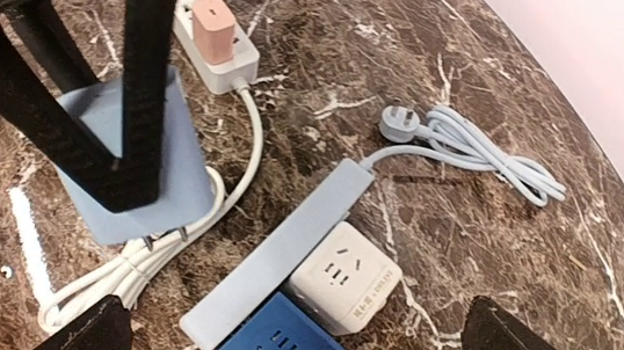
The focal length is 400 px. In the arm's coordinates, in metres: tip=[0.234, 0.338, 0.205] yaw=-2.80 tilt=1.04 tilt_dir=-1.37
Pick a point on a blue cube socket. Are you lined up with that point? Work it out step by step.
Blue cube socket: pixel (186, 195)
Going straight down, the gripper lands at: (247, 340)
Gap right in the image: about -0.032 m
Gap up in the image: about 0.035 m
Image right, in the arm's axes = (cos(yaw), sin(yaw)) = (cos(-2.80), sin(-2.80)) = (-0.942, -0.335)
Image up, in the arm's axes = (-sin(yaw), cos(yaw)) = (0.335, -0.942)
Move = gap right * image right + gap up * image up = -0.032 * (-0.942, -0.335) + 0.035 * (0.335, -0.942) = (0.042, -0.022) m
Goal = tip + move = (0.234, 0.338) + (0.042, -0.022) = (0.276, 0.316) m
Length of the move = sqrt(0.042^2 + (-0.022)^2) = 0.047 m
Lined up (within 0.02 m)? 0.047 >= 0.02, so no
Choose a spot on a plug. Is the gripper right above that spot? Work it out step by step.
Plug: pixel (346, 279)
Going straight down, the gripper lands at: (247, 340)
Gap right in the image: about 0.061 m
Gap up in the image: about 0.040 m
Image right, in the arm's axes = (cos(yaw), sin(yaw)) = (cos(-2.80), sin(-2.80)) = (-0.942, -0.335)
Image up, in the arm's axes = (-sin(yaw), cos(yaw)) = (0.335, -0.942)
Move = gap right * image right + gap up * image up = 0.061 * (-0.942, -0.335) + 0.040 * (0.335, -0.942) = (-0.044, -0.058) m
Goal = tip + move = (0.234, 0.338) + (-0.044, -0.058) = (0.190, 0.280) m
Length of the move = sqrt((-0.044)^2 + (-0.058)^2) = 0.073 m
Lined up (within 0.02 m)? 0.073 >= 0.02, so no
